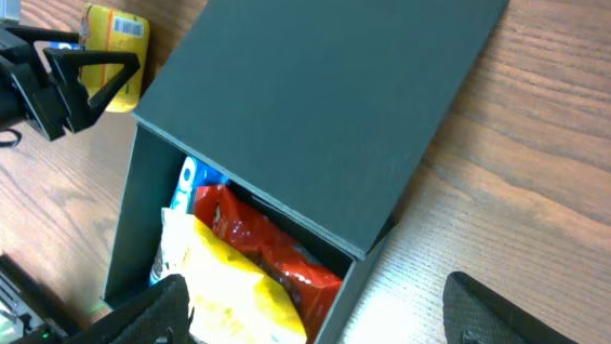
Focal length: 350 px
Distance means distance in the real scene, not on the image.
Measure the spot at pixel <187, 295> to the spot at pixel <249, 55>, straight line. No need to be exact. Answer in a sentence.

The direct distance between the spot at pixel <187, 295> and the spot at pixel <249, 55> works out to 192 mm.

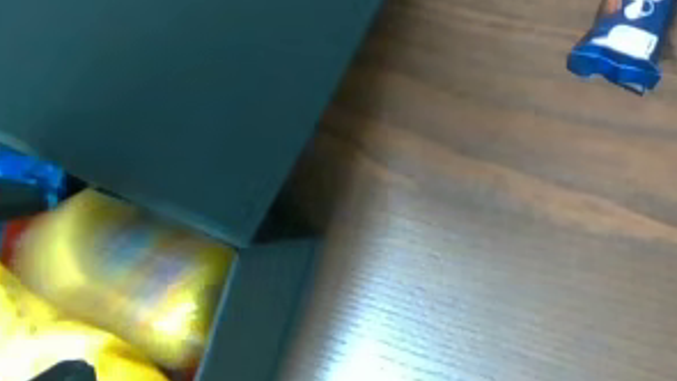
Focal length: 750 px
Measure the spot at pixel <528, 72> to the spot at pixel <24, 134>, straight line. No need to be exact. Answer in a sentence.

The direct distance between the spot at pixel <528, 72> and the spot at pixel <24, 134> works out to 229 mm.

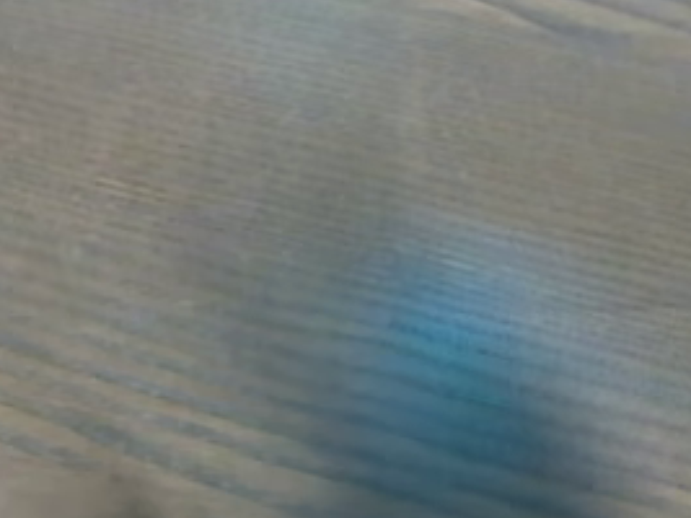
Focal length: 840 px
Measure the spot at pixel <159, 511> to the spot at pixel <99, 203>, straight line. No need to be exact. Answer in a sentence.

The direct distance between the spot at pixel <159, 511> and the spot at pixel <99, 203> works out to 87 mm.

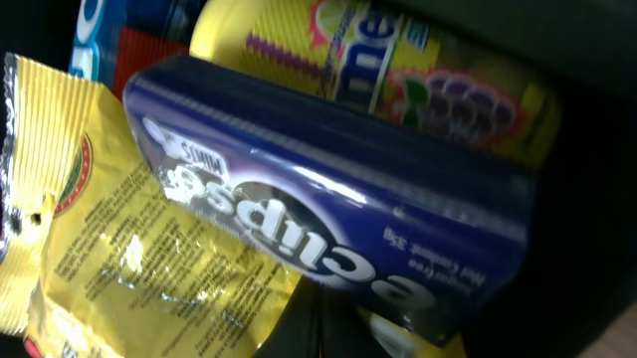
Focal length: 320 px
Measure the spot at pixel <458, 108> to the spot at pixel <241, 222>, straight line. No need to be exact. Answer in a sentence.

The direct distance between the spot at pixel <458, 108> and the spot at pixel <241, 222> works out to 53 mm.

